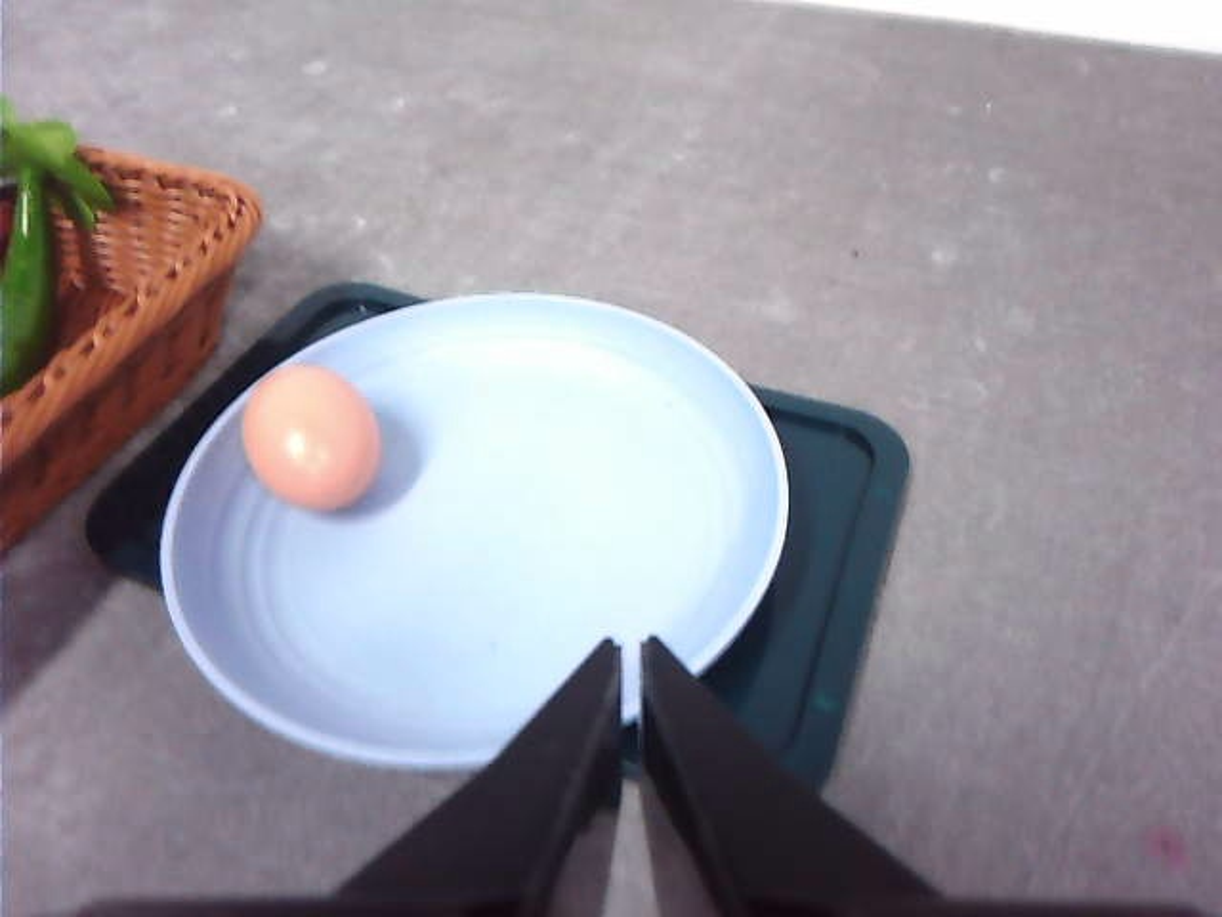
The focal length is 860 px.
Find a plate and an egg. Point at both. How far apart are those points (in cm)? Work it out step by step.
Plate: pixel (579, 488), depth ≈ 30.7 cm
Egg: pixel (312, 438), depth ≈ 27.6 cm
Gap across the image ≈ 8.5 cm
Depth gap = 30.7 - 27.6 = 3.1 cm
Total distance = sqrt(gap across the image^2 + depth gap^2) = sqrt(8.5^2 + 3.1^2) = 9.0 cm
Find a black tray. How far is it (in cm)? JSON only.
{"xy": [787, 673], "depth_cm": 26.2}
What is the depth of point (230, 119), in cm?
51.0
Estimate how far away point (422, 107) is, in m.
0.514
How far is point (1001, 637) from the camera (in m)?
0.275
